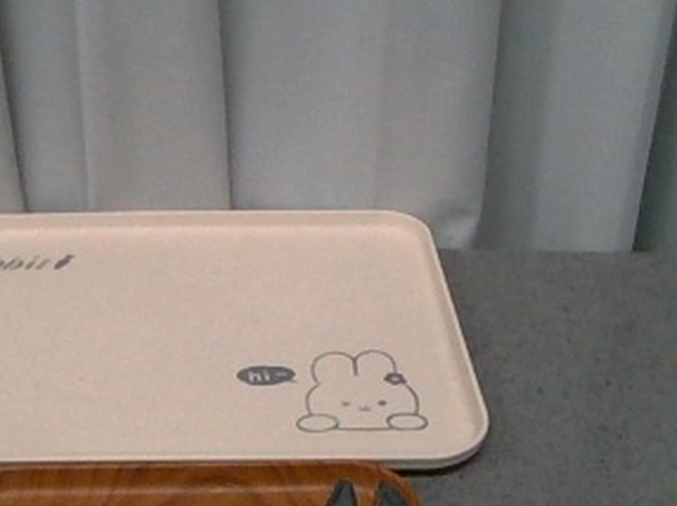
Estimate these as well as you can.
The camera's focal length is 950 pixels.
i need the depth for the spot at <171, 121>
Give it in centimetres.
62.4 centimetres

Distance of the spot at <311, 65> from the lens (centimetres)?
61.5 centimetres

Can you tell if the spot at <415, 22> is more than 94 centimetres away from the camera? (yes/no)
No

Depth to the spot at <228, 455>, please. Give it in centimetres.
46.3 centimetres

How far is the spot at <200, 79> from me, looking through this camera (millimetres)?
612 millimetres

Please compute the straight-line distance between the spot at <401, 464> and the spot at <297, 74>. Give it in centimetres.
28.0 centimetres

